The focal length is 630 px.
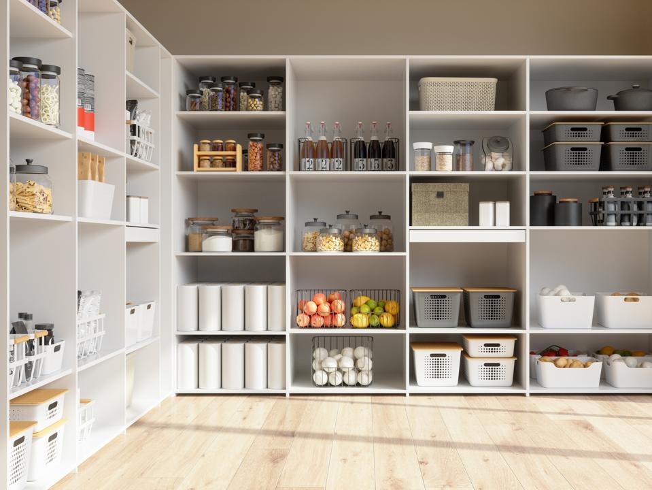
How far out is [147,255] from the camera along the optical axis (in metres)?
3.83

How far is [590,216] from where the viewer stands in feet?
14.3

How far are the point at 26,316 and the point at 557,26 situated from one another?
3.94 metres

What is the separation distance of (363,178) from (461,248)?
35.8 inches

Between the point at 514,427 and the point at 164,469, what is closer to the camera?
the point at 164,469

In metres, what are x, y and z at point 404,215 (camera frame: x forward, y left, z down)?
(4.15, -0.52, -0.19)

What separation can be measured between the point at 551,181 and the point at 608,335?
3.84ft

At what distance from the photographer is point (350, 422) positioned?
11.4 feet

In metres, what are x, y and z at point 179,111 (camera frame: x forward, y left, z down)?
(4.13, 0.95, -0.87)

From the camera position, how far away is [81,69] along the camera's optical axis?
3025mm

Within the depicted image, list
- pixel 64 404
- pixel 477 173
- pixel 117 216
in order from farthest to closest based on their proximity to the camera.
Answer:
1. pixel 477 173
2. pixel 117 216
3. pixel 64 404

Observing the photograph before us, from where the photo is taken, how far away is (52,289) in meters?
2.67

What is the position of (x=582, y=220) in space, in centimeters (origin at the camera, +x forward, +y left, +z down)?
(439, -177, -17)

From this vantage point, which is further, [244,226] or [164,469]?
[244,226]

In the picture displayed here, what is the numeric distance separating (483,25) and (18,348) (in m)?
3.71

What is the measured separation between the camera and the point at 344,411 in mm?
3691

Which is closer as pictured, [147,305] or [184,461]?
[184,461]

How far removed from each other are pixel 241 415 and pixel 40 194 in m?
1.74

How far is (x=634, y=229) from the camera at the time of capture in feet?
14.3

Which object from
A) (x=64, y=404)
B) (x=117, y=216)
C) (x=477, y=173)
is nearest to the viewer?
(x=64, y=404)

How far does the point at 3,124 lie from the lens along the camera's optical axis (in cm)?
221

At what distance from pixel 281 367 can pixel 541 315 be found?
1725 mm

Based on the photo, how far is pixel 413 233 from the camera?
406 cm
